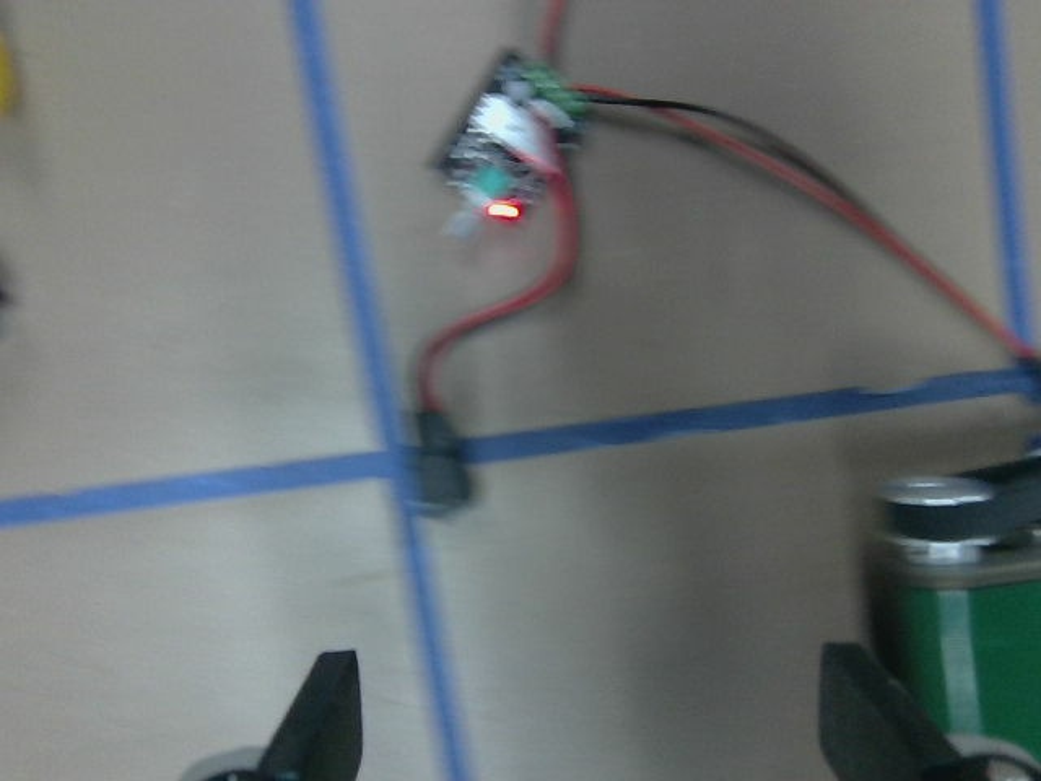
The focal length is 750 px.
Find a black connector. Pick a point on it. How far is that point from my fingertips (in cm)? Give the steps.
Where the fingertips would meet: pixel (583, 664), depth ≈ 16.0 cm
Black connector: pixel (443, 479), depth ≈ 27.5 cm
Ahead = object depth - fingertip depth = 27.5 - 16.0 = 11.5 cm
Right of the fingertips ≈ -4.2 cm
Down from the fingertips ≈ -2.6 cm
Distance = √(ahead² + right² + down²) = √(11.5² + (-4.2)² + (-2.6)²) = 12.5 cm
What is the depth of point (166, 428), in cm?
26.5
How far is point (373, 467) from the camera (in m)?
0.27
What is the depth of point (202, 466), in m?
0.27
